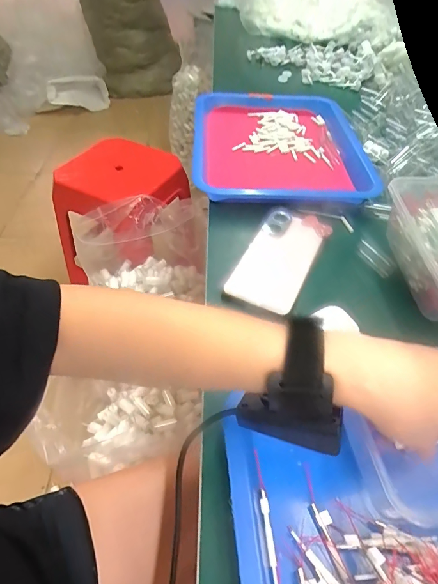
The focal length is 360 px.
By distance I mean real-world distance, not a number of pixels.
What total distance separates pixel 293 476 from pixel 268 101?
26.88 inches

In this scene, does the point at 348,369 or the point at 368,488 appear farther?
the point at 368,488

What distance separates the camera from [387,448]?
28.9cm

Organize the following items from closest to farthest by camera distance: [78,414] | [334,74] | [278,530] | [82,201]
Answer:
[278,530], [78,414], [334,74], [82,201]

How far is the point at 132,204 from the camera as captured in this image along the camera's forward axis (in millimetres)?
921

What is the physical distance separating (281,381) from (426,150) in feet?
1.83

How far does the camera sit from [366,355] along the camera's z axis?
0.717 ft

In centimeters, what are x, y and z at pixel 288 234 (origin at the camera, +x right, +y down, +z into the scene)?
(8.9, -7.4, 46.6)

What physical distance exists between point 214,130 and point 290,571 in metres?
0.63

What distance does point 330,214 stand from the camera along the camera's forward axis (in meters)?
0.50

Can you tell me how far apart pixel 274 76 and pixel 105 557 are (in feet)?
3.42

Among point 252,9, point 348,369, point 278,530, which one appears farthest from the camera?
point 252,9

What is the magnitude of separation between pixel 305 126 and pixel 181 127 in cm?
135.7

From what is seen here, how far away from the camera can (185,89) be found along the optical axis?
1812mm

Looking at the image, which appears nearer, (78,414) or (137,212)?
(78,414)

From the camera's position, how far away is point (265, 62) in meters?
0.97

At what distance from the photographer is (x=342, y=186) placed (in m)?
0.55

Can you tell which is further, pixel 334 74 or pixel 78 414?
pixel 334 74

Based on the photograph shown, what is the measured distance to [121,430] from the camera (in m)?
0.74

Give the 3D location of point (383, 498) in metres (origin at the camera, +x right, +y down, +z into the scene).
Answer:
(0.121, 0.152, 0.268)

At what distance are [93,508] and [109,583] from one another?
81 mm

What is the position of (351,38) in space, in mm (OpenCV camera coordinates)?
(375, -718, 1029)

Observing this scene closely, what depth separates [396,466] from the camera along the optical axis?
28.0 centimetres
